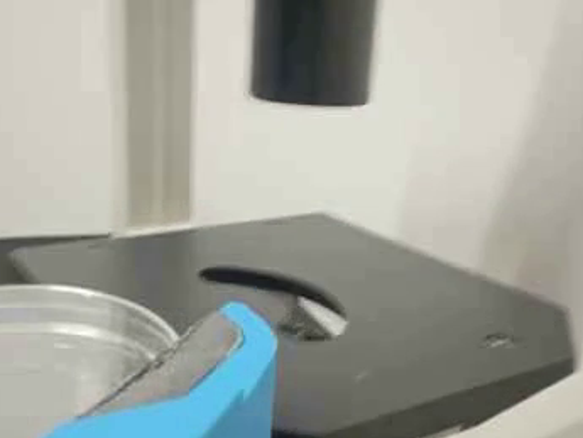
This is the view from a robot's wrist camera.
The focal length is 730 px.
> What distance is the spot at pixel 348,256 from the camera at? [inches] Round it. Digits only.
14
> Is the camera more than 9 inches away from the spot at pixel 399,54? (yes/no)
yes
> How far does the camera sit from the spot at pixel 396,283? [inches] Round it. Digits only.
13
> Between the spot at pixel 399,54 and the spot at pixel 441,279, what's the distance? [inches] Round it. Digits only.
10
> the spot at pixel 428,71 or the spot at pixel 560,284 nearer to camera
spot at pixel 560,284
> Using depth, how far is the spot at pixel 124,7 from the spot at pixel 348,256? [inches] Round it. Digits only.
7
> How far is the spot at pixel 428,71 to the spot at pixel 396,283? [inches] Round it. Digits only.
10
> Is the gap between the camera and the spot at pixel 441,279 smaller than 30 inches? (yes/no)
yes
